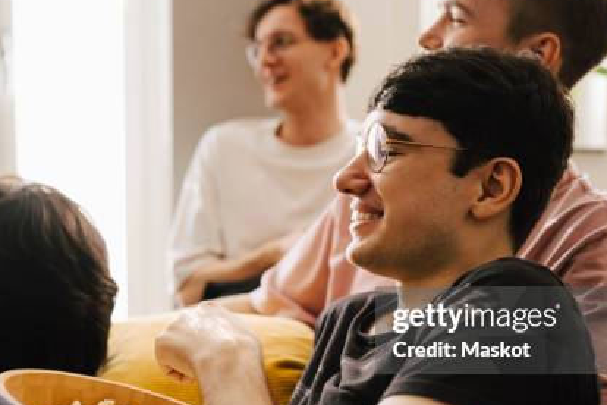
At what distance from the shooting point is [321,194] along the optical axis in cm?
297

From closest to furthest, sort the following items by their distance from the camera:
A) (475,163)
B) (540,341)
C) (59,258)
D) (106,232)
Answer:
(540,341)
(475,163)
(59,258)
(106,232)

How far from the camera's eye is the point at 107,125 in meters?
3.59

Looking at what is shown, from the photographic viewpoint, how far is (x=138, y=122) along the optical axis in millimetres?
3669

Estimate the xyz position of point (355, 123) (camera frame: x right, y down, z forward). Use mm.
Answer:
(177, -266, 3317)

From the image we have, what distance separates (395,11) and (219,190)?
4.30ft

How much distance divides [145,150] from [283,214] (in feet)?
3.03

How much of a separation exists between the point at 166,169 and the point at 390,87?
2.48 m

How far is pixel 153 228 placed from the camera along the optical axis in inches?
146

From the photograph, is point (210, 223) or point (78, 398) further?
point (210, 223)

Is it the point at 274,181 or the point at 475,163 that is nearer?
the point at 475,163

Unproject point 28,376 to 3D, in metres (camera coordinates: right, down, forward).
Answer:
(-0.35, 0.22, 1.21)

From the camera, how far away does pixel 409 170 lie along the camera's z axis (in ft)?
3.93

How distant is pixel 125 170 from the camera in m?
3.66

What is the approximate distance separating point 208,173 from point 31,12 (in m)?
0.83

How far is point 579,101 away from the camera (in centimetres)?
416

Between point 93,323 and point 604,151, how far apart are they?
3.04m

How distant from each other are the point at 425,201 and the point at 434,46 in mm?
676

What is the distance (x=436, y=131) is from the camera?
1198mm

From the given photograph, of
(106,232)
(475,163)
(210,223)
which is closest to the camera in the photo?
(475,163)

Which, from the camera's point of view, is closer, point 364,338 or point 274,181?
point 364,338

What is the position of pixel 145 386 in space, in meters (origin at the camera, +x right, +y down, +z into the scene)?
(-0.26, 0.30, 1.57)

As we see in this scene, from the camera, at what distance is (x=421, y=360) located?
98 cm
